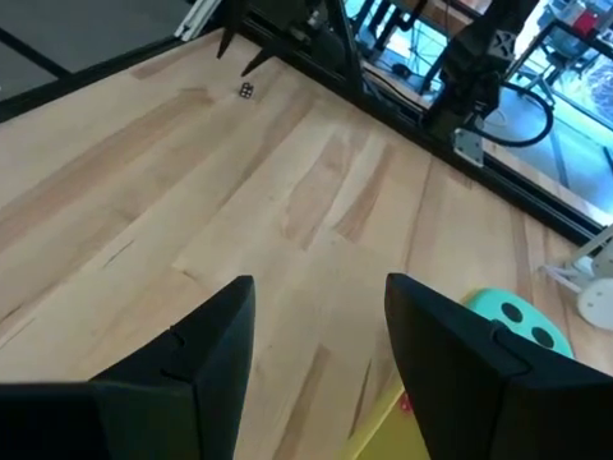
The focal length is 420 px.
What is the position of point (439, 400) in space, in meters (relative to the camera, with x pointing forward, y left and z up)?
(0.080, -0.025, -0.032)

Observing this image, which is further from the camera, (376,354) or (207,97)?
(207,97)

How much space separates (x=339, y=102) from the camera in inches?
24.61

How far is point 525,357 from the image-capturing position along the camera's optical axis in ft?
0.216

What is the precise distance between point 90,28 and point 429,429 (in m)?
0.564

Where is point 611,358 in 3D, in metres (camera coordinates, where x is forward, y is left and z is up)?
(0.493, -0.350, -0.148)

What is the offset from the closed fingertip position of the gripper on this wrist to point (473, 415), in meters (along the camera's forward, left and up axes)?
(-0.041, -0.021, -0.011)

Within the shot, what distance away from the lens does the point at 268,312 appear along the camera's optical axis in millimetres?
329

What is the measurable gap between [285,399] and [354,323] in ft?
0.319

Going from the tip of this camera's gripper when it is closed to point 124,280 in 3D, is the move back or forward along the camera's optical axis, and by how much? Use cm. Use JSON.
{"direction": "forward", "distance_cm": 18.3}

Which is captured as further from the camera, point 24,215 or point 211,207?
point 211,207

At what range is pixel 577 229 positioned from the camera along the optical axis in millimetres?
647

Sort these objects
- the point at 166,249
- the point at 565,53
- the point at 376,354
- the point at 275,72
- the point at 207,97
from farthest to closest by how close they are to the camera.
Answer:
the point at 565,53 → the point at 275,72 → the point at 207,97 → the point at 376,354 → the point at 166,249

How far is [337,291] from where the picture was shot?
1.229 feet

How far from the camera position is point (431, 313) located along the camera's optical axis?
0.273 feet

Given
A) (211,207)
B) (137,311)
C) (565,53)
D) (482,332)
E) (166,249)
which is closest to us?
(482,332)

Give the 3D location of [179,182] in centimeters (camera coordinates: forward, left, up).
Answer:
(37.8, 11.6, 4.4)

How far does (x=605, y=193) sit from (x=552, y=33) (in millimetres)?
1437

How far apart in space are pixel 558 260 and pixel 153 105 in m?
0.562

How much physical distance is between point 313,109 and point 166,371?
0.552 metres

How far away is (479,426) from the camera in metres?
0.067

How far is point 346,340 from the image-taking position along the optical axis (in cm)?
34.4

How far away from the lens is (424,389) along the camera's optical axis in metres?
0.086

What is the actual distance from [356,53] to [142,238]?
0.437 m

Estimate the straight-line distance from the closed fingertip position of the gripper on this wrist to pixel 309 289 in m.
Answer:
0.255

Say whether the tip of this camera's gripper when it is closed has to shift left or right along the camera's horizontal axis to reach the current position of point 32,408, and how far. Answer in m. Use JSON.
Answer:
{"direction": "left", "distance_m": 0.030}

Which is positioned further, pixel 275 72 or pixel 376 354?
pixel 275 72
